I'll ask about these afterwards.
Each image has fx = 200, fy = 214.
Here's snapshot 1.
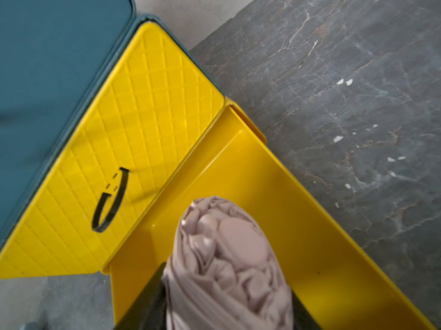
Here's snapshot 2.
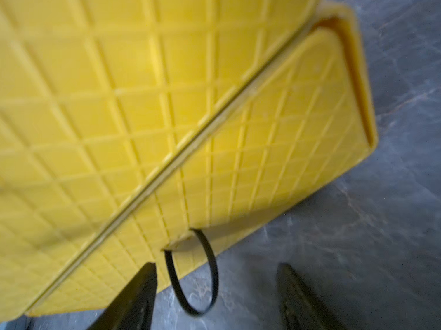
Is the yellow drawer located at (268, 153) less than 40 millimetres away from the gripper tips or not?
No.
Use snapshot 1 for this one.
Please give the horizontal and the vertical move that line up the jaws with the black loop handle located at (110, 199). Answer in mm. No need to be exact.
Left 80 millimetres / up 0 millimetres.
